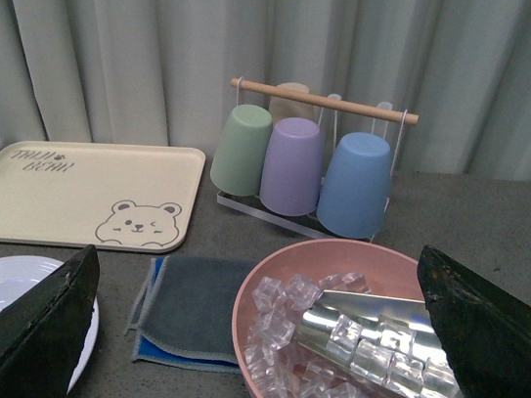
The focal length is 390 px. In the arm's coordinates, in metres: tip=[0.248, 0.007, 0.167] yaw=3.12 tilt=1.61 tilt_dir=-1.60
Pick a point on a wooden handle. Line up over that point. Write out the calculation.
Wooden handle: at (388, 114)
Where the gripper would land: below the image
Error right in the image ≈ 0.192 m
Error up in the image ≈ 0.360 m
Image right, in the arm's axes = (cos(yaw), sin(yaw)) = (cos(3.12), sin(3.12)) = (-1.000, 0.022)
Image up, in the arm's axes = (-sin(yaw), cos(yaw)) = (-0.022, -1.000)
Move = error right × image right + error up × image up = 0.192 × (-1.000, 0.022) + 0.360 × (-0.022, -1.000) = (-0.200, -0.356) m
New position = tip + move = (0.248, 0.007) + (-0.200, -0.356) = (0.048, -0.349) m
Distance to move = √((-0.200)² + (-0.356)²) = 0.408 m
Lined up already (within 0.02 m)? 0.408 ≥ 0.02, so no
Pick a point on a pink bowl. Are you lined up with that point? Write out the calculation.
Pink bowl: at (288, 261)
Where the gripper would land: below the image
Error right in the image ≈ 0.054 m
Error up in the image ≈ 0.210 m
Image right, in the arm's axes = (cos(yaw), sin(yaw)) = (cos(3.12), sin(3.12)) = (-1.000, 0.022)
Image up, in the arm's axes = (-sin(yaw), cos(yaw)) = (-0.022, -1.000)
Move = error right × image right + error up × image up = 0.054 × (-1.000, 0.022) + 0.210 × (-0.022, -1.000) = (-0.059, -0.209) m
New position = tip + move = (0.248, 0.007) + (-0.059, -0.209) = (0.189, -0.202) m
Distance to move = √((-0.059)² + (-0.209)²) = 0.217 m
Lined up (within 0.02 m)? 0.217 ≥ 0.02, so no
